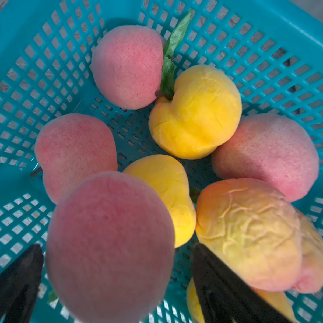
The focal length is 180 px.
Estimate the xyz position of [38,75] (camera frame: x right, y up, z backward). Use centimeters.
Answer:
(-10.3, 6.8, -13.1)

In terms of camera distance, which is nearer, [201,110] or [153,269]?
[153,269]

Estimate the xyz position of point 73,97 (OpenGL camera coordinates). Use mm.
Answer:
(-100, 68, -185)

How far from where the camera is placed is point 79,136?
0.132m

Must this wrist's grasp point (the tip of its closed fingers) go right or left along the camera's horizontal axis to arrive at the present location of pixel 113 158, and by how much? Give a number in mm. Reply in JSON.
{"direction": "left", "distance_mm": 19}

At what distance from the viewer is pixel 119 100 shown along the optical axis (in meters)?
0.165

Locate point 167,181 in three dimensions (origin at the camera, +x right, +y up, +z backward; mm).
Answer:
(4, -14, -150)

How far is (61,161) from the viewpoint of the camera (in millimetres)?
125

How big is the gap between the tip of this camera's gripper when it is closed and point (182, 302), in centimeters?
15.9

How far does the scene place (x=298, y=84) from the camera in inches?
7.03

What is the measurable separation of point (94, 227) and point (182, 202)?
87mm

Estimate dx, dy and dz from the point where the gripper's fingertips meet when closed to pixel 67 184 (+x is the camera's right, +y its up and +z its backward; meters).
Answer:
(-0.050, 0.029, -0.035)

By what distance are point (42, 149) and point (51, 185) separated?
29 millimetres

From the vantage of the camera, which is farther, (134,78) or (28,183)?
(28,183)

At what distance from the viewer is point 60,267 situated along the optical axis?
0.232 feet

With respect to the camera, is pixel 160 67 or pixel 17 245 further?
pixel 160 67

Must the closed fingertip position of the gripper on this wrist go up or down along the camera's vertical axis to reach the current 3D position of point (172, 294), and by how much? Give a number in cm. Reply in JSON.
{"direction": "down", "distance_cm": 9.0}

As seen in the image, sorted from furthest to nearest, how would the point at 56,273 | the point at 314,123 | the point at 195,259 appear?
the point at 314,123 → the point at 195,259 → the point at 56,273

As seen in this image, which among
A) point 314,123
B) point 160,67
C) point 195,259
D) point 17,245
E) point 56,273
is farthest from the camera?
point 314,123

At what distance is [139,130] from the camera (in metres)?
0.218

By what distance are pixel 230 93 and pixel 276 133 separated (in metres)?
0.049

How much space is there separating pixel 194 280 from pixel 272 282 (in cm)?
7.2

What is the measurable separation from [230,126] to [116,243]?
0.432 feet

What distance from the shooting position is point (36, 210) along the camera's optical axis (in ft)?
0.521

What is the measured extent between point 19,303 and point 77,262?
3.2 cm

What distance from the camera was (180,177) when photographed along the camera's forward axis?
156 mm

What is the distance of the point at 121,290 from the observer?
2.85 inches
